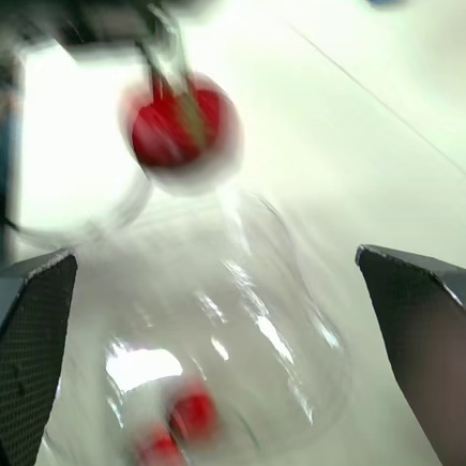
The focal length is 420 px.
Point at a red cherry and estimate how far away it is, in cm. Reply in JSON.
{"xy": [194, 421], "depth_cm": 23.7}
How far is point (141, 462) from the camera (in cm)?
24.2
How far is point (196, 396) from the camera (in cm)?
24.1
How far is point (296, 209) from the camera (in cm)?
34.7
